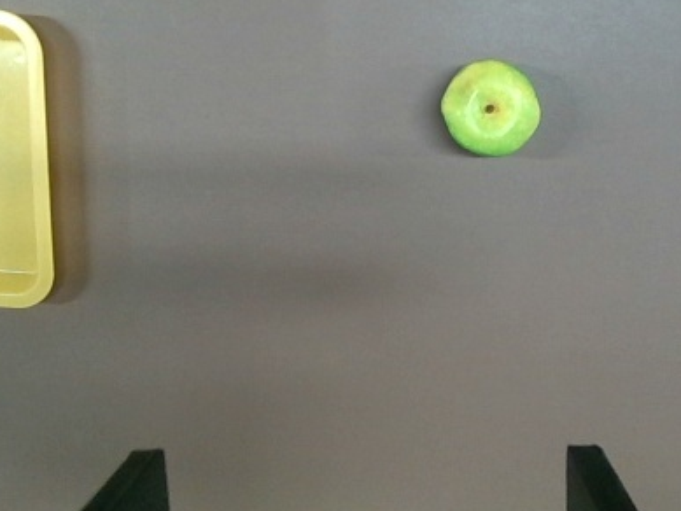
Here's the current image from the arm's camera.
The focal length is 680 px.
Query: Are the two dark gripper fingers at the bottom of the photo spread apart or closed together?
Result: Spread apart
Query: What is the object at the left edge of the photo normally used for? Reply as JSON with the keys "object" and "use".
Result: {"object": "tray", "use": "holding or carrying items"}
Query: What's the range from the camera to the apple at pixel [491, 107]? Report lengths in cm.
Result: 51.1
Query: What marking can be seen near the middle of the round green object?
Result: A small dark brown spot
Query: what depth is pixel [114, 77] at
Report lengths in cm.
Result: 60.9
Query: From the viewpoint of this shot, is pixel [377, 109] under 30 centimeters away? Answer yes or no.
Result: No
